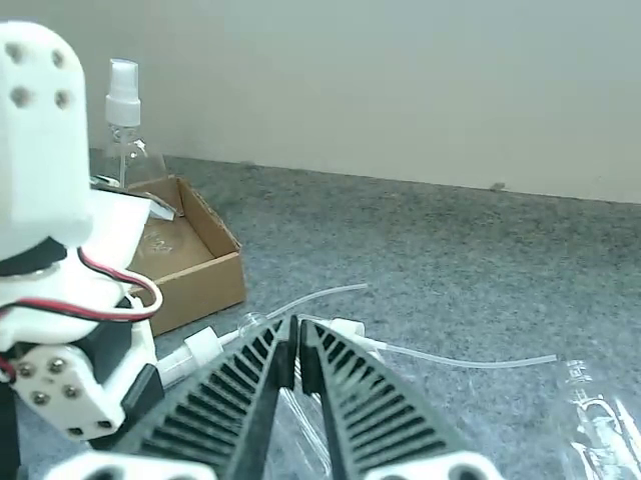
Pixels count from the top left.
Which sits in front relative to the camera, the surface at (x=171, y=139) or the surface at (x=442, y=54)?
The surface at (x=442, y=54) is closest.
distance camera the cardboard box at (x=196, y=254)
36.6cm.
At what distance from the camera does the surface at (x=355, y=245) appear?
About 37.2cm.
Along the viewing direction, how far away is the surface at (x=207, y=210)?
Its depth is about 35.0cm.
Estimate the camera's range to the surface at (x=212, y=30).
Depth: 45.1cm.
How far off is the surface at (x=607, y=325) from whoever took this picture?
It's roughly 28.8cm from the lens.
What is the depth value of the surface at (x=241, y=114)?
Maybe 49.0cm.
